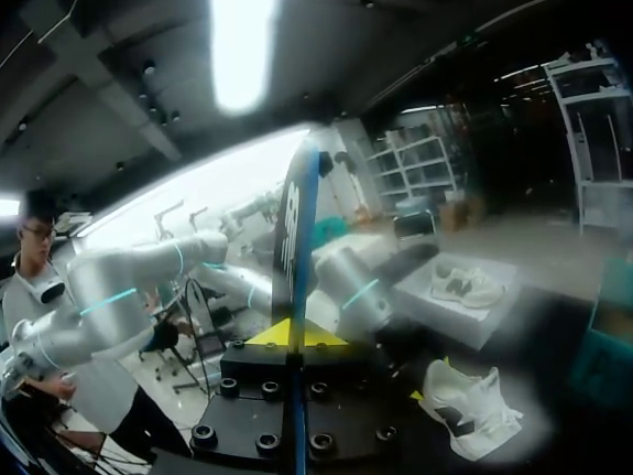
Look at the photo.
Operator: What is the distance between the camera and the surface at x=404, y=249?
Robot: 1.81 metres.
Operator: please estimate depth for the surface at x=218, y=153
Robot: 4.08 metres.
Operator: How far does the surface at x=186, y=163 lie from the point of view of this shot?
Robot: 3.94 metres.
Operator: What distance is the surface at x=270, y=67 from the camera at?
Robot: 2.74 metres.
